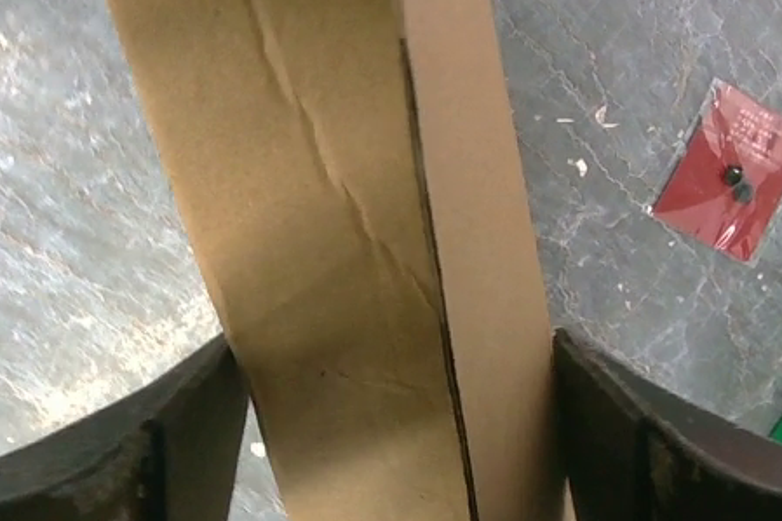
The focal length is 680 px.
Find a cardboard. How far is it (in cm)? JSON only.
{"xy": [312, 53], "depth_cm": 10.8}
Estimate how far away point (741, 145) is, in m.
0.32
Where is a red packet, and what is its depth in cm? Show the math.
Pixel: (721, 196)
Edge pixels: (698, 240), (764, 109)
Apparent size = sqrt((764 - 698)**2 + (240 - 109)**2) = 147 px
True size ~ 6.8 cm
Distance from the camera = focal length * true size / apparent size = 680 * 6.8 / 147 = 31.5 cm
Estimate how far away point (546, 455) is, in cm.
13.6
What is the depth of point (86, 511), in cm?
7.3
